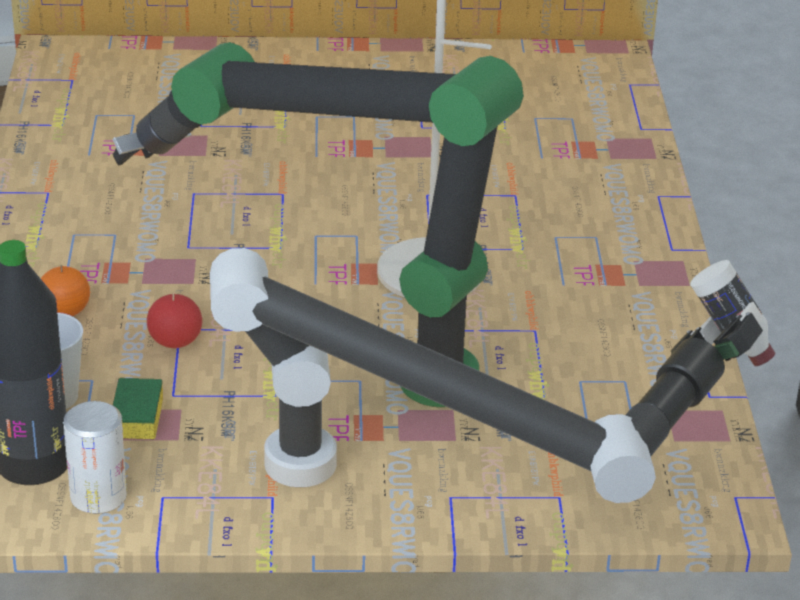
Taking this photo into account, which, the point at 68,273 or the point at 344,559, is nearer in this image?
the point at 344,559

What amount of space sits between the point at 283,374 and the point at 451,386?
0.22 m

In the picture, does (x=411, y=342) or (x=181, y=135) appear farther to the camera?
(x=181, y=135)

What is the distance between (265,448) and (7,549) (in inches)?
12.88

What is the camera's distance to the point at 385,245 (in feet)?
9.37

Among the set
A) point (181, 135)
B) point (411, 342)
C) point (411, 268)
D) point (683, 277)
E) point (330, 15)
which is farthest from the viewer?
point (330, 15)

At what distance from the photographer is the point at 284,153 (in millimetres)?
3058

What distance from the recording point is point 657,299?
276.3 cm

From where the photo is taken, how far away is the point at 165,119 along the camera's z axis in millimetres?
2601

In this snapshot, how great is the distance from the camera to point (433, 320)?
250.0 cm

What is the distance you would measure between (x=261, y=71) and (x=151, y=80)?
78.7 centimetres

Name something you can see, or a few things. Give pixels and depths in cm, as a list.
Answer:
- bottle (29, 374): 231.6 cm
- sponge (139, 406): 248.8 cm

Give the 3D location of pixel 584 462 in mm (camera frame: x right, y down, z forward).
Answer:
(200, 176, 2192)

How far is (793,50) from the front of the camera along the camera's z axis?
4765mm

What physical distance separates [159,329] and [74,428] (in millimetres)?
325

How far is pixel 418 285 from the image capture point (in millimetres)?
2467

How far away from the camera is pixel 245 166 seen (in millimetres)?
3024

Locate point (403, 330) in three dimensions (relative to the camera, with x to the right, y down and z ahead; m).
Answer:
(0.005, 0.041, 2.688)
